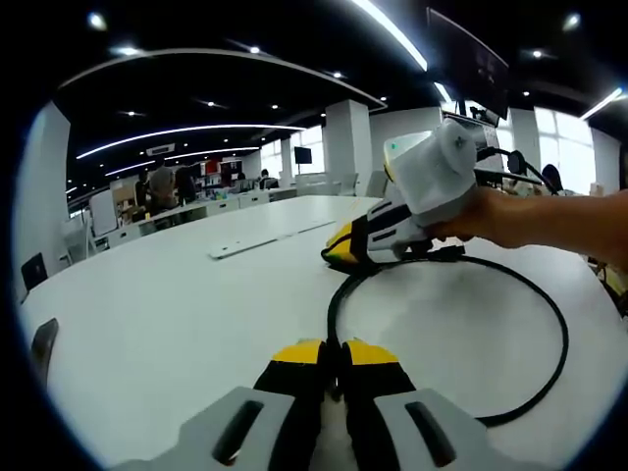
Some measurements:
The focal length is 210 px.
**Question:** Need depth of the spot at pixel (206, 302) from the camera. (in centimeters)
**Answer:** Around 19.0 cm

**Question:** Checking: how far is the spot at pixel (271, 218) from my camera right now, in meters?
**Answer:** Around 0.600 m

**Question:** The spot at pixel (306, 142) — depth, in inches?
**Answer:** Around 214.6 in

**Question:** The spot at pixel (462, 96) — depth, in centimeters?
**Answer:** Around 58.0 cm

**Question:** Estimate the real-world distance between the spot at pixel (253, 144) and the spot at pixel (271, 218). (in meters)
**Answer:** Around 6.203 m

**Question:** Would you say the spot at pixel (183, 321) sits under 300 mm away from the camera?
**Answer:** Yep

